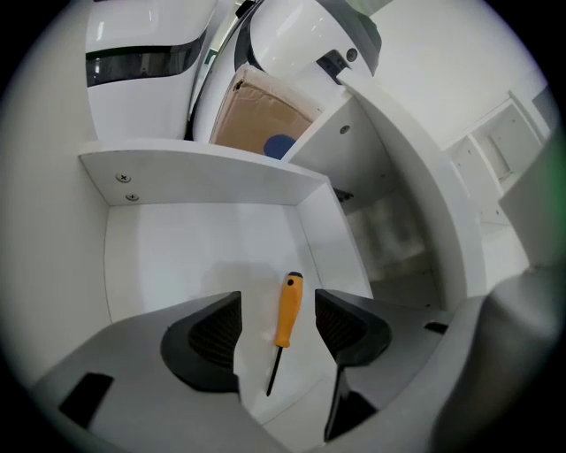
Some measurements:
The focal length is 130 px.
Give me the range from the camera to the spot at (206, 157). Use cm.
about 10.1cm
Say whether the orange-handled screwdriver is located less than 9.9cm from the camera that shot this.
no
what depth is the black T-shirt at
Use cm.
black T-shirt not found
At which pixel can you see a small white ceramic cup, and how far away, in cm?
not in view
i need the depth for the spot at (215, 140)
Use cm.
about 22.4cm
